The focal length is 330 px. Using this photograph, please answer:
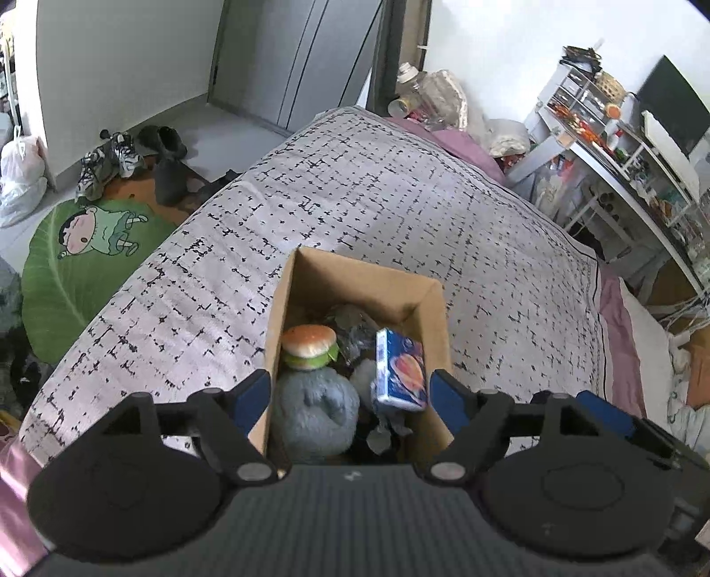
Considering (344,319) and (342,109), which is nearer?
(344,319)

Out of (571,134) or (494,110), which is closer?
(571,134)

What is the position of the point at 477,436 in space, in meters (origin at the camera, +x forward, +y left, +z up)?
(0.072, -0.031, -0.035)

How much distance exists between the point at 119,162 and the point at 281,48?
81.3 cm

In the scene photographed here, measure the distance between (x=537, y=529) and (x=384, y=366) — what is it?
0.249m

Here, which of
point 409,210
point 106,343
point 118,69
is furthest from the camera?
point 118,69

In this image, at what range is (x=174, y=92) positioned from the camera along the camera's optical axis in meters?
1.131

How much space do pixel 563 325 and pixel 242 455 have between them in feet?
1.958

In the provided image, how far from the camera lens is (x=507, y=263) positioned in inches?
21.30

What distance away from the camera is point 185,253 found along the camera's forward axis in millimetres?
350

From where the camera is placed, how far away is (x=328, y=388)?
0.268m

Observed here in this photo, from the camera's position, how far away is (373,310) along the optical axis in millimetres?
370

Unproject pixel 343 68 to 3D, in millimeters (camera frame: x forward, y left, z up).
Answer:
(1094, 29, 908)

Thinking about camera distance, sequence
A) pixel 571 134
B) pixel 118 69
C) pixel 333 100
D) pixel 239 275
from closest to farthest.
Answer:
1. pixel 239 275
2. pixel 571 134
3. pixel 118 69
4. pixel 333 100

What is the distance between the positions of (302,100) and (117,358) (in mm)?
1348

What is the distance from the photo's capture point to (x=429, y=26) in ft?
2.844

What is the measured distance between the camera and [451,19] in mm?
818

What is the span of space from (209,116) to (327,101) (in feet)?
1.945

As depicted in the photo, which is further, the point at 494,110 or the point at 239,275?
the point at 494,110

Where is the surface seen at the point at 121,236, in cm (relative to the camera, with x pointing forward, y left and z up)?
(82.8, 70.6, 18.1)

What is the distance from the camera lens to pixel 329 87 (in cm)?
117.5

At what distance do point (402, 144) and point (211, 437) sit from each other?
0.710 m

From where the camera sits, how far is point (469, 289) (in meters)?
0.469
